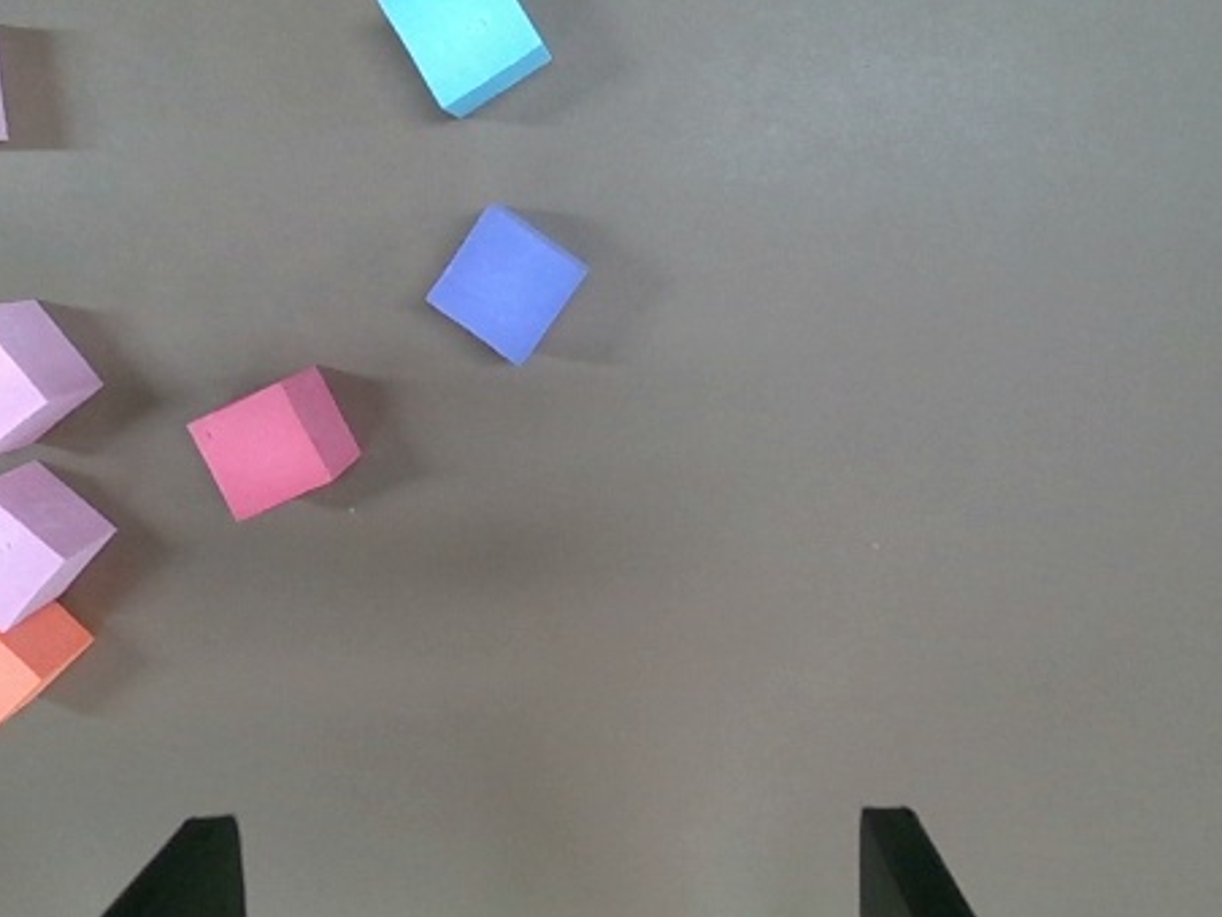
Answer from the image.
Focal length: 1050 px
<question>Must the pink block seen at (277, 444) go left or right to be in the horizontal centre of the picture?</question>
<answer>right</answer>
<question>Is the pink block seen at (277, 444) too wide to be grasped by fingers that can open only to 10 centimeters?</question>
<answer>no</answer>
